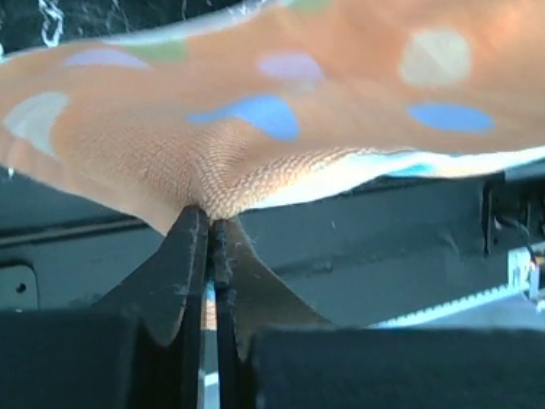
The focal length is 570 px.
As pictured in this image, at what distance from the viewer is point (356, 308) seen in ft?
1.619

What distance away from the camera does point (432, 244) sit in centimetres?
53.2

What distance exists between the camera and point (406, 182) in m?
0.504

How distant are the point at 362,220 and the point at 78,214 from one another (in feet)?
0.773

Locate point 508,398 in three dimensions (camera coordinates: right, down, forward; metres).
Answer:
(0.013, 0.011, 0.034)

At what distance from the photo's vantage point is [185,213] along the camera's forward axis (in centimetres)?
13.4

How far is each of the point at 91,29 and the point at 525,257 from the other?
0.480 meters

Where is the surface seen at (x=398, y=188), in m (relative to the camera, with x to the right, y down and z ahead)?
(0.108, -0.015, 0.500)

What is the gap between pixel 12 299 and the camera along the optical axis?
1.127 ft

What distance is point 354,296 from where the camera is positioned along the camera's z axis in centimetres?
49.1

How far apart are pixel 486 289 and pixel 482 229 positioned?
6.3 cm

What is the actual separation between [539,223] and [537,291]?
0.079 m

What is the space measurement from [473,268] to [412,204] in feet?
0.349

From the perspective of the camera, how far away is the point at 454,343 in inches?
1.39

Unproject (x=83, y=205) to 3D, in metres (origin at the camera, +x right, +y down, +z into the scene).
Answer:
(-0.125, 0.001, 0.363)

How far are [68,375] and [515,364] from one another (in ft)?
0.095

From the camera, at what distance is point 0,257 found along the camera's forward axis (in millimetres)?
342

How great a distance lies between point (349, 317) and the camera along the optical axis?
0.085m
